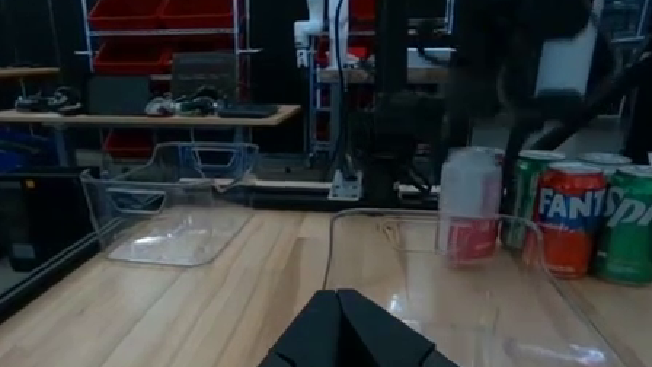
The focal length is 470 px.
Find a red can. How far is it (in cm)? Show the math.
Location: (571, 194)
Edge pixels: (553, 274), (579, 163)
Apparent size = √((579 − 553)² + (274 − 163)²) = 114 px
True size ≈ 12.4 cm
Depth = focal length × true size / apparent size = 470 × 12.4 / 114 = 51.1 cm
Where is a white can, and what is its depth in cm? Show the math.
Location: (470, 179)
Edge pixels: (438, 203), (497, 208)
Apparent size = √((497 − 438)² + (208 − 203)²) = 59 px
True size ≈ 6.7 cm
Depth = focal length × true size / apparent size = 470 × 6.7 / 59 = 53.4 cm
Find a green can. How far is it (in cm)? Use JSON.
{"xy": [642, 198], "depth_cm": 47.4}
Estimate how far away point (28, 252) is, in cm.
258.4
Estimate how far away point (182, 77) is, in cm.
300.5
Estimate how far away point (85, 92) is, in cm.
277.3
